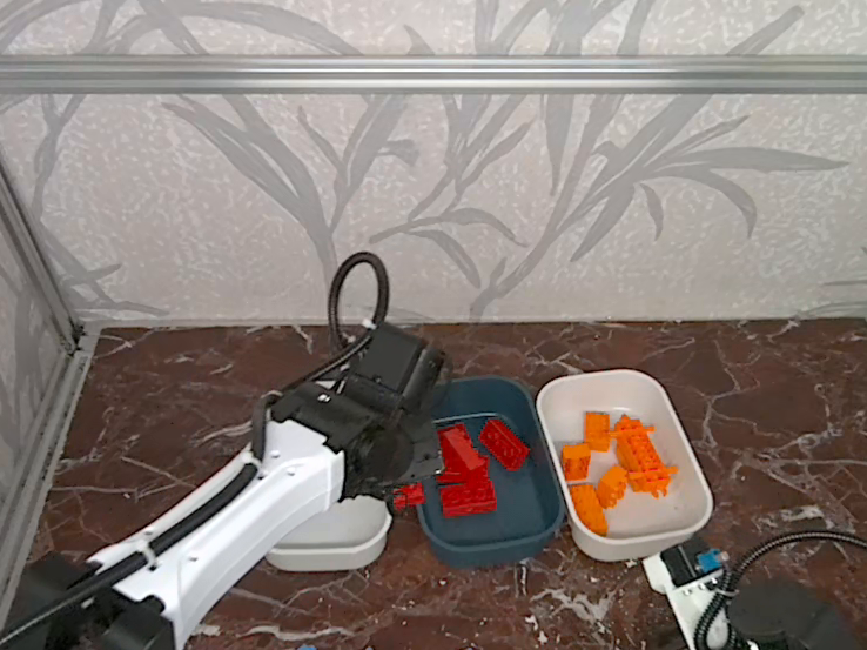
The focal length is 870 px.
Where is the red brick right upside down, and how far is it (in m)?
(462, 498), 1.021 m
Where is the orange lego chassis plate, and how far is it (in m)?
(639, 456), 1.035 m
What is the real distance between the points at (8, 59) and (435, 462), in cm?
66.0
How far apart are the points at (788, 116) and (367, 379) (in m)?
0.67
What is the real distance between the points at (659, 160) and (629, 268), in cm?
17.5
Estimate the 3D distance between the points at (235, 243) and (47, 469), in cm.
37.9
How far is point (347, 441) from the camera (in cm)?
60.5
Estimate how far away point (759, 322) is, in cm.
123.5
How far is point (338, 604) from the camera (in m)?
0.96
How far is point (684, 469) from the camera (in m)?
1.02
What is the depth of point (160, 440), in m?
1.11
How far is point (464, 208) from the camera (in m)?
1.13
